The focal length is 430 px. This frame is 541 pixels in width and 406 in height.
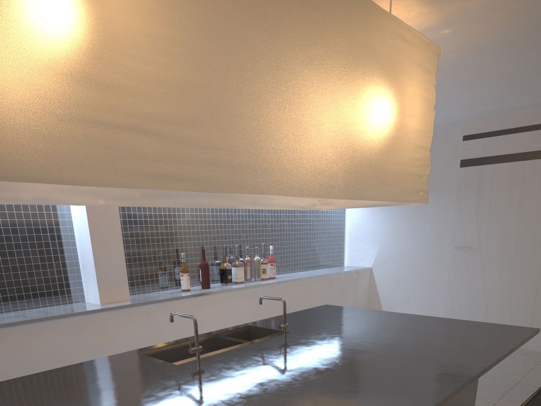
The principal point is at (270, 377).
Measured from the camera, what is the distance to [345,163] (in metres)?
1.02

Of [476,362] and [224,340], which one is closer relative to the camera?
[476,362]

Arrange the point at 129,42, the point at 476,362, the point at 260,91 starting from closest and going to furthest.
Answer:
the point at 129,42
the point at 260,91
the point at 476,362

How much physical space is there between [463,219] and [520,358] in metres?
0.87

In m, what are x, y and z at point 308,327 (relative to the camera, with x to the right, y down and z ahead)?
(0.13, -0.17, 1.46)

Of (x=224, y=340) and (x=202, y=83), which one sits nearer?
(x=202, y=83)

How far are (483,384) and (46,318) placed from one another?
1.80m

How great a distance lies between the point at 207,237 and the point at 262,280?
379 mm

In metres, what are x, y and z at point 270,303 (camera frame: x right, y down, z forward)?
(0.00, -0.40, 2.32)

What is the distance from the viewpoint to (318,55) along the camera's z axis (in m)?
0.88

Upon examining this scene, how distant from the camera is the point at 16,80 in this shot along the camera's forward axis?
1.70 ft

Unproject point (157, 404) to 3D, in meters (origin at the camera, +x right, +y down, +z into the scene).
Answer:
(-0.22, 0.05, 0.84)

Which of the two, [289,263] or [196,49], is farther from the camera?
[289,263]

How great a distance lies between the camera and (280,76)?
82cm

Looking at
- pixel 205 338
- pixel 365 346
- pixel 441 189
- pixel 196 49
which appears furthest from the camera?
pixel 441 189

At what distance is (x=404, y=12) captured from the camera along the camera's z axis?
117 centimetres

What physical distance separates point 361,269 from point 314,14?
2115mm

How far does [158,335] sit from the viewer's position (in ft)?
6.04

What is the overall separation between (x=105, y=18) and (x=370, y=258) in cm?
259

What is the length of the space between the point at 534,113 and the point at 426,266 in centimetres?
90

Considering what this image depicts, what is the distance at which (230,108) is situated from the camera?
75 centimetres

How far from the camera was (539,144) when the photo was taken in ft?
7.20

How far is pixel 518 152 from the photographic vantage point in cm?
226
